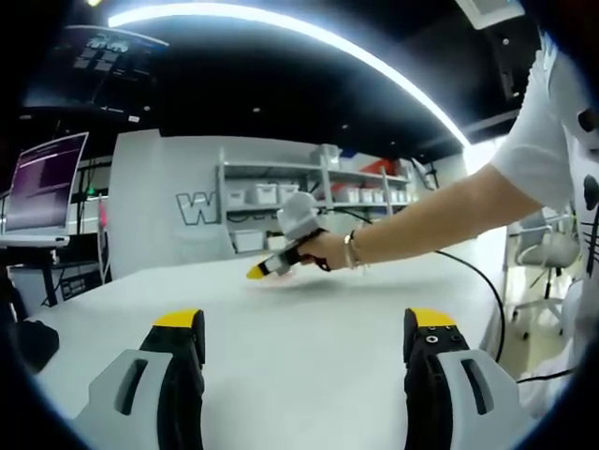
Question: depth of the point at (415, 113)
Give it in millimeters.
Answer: 2755 millimetres or so.

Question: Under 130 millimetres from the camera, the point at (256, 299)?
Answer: no

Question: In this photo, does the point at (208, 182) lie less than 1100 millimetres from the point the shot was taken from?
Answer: no

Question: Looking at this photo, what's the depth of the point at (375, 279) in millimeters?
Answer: 339 millimetres, roughly.

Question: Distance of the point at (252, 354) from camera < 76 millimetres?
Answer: no

